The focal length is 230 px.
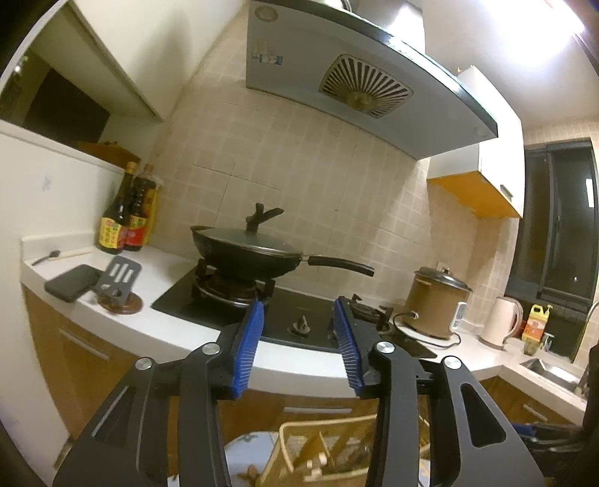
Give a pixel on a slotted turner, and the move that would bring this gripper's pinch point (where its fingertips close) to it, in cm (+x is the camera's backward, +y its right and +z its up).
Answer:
(118, 279), offset (-16.8, -30.5, -1.7)

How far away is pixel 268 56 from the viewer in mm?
578

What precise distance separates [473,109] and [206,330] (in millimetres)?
942

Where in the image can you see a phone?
(71, 282)

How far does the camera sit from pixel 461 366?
64 mm

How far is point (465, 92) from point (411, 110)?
238 mm

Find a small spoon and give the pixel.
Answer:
[49,255]

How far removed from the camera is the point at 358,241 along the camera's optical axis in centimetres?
97.1

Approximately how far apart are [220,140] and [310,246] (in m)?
0.56

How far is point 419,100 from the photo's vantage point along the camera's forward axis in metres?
0.59

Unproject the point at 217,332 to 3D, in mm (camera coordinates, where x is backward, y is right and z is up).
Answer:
(-380, -147, -152)

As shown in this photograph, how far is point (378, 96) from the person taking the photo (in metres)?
0.66

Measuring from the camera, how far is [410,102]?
62.6 centimetres

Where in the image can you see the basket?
(325,449)

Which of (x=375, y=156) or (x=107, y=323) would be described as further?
(x=375, y=156)

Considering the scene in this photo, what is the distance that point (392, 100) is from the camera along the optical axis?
2.189 ft

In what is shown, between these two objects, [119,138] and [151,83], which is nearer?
[151,83]

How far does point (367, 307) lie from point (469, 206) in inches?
37.86

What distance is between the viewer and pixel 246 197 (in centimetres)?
85.6

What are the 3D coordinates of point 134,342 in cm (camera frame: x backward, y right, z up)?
(-27.3, -25.9, -14.7)

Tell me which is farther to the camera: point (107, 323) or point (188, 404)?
point (107, 323)
